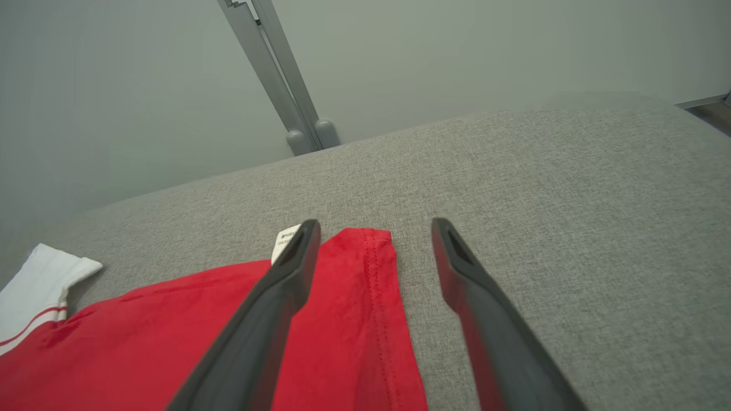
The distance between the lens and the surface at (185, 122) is 502 mm.
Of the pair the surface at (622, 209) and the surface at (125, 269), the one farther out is the surface at (125, 269).
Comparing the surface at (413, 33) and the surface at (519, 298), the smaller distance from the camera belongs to the surface at (519, 298).
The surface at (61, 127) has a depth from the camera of 474 mm.
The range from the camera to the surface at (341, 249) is 186 mm.
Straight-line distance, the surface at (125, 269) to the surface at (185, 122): 367 mm.
